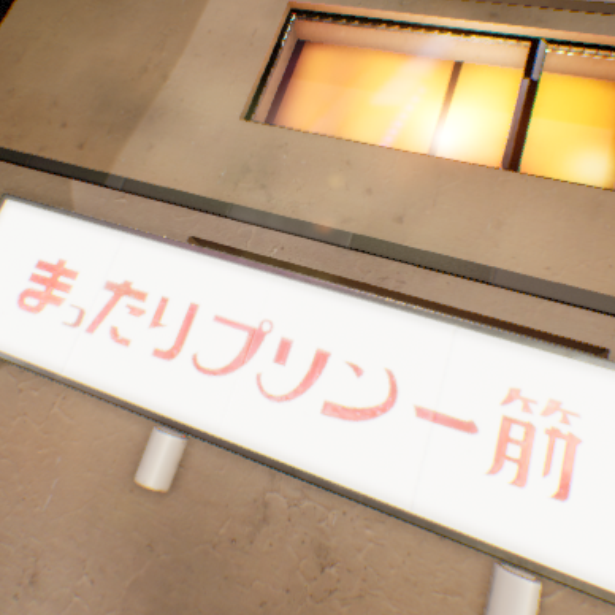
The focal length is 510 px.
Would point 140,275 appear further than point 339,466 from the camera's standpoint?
Yes

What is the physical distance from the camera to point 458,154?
5.29m

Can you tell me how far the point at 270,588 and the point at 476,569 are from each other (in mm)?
1512

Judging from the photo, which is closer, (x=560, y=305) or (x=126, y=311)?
(x=560, y=305)

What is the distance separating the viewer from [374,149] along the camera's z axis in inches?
190

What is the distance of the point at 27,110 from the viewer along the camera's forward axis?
18.6 feet

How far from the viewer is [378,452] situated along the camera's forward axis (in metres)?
3.95

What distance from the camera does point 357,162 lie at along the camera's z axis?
15.8 ft

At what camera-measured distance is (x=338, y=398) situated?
13.4 feet

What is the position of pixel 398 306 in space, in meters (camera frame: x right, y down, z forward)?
(0.74, -0.03, 4.18)

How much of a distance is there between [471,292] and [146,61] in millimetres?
4431

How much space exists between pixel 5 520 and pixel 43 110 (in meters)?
4.32

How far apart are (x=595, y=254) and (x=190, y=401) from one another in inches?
140

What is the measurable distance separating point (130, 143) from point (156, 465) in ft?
11.0

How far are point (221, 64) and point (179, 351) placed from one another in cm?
325

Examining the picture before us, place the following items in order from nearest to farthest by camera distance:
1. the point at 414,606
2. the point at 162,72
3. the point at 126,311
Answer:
the point at 414,606 < the point at 126,311 < the point at 162,72

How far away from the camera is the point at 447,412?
12.9 feet

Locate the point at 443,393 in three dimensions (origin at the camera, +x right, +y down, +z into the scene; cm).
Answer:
(102, 63, 397)

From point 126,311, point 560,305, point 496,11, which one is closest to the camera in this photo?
point 560,305

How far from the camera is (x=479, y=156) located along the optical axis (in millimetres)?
5255

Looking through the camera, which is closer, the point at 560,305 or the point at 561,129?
the point at 560,305

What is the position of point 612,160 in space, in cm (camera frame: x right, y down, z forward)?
(303, -148, 502)

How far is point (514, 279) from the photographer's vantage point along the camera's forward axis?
4320mm
